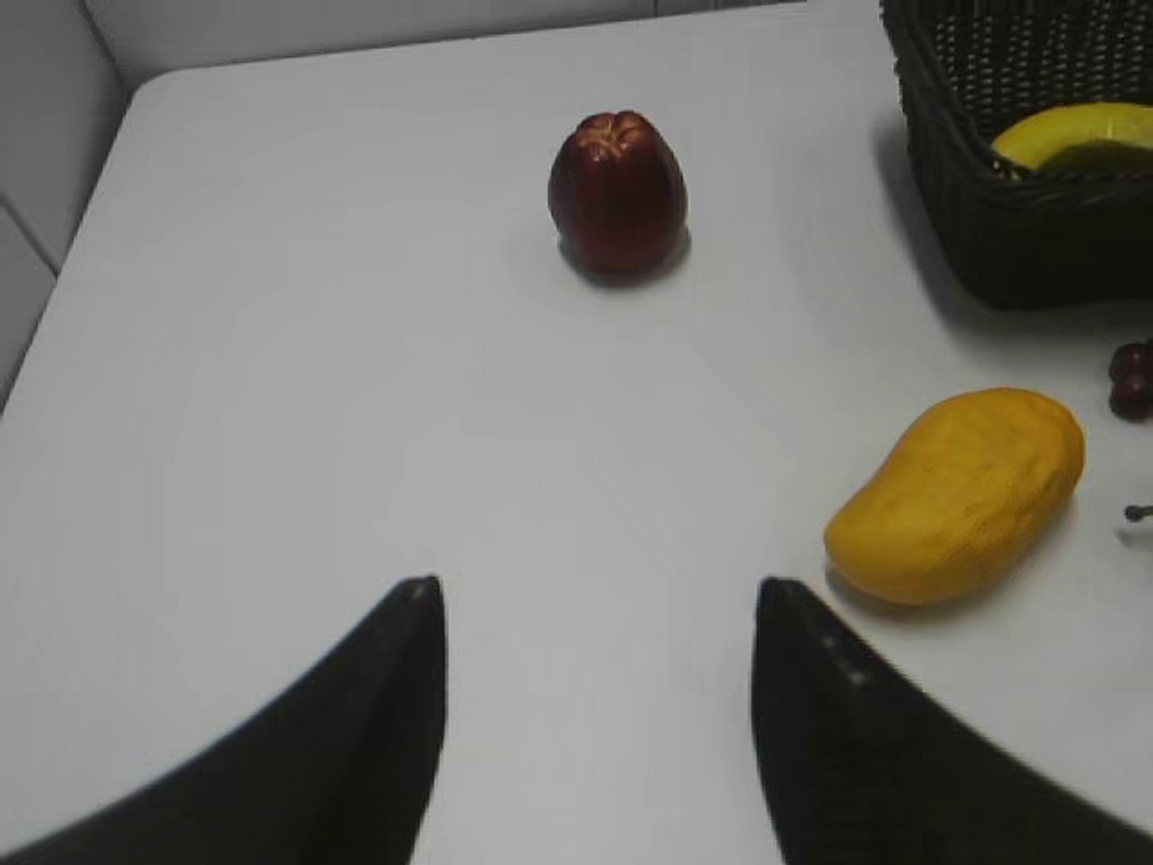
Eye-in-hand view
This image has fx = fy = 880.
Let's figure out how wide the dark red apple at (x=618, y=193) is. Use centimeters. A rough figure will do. It's about 7 cm across.
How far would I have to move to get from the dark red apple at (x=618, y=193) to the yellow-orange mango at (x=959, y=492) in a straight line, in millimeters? 216 mm or so.
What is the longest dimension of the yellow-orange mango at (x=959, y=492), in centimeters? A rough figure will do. Around 11 cm, longest side.
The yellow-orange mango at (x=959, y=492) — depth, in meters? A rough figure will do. Estimated at 0.35 m.
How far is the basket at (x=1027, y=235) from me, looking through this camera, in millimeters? I'd estimate 402 mm.
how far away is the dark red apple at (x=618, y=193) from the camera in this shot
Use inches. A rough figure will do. Looks like 18 in.
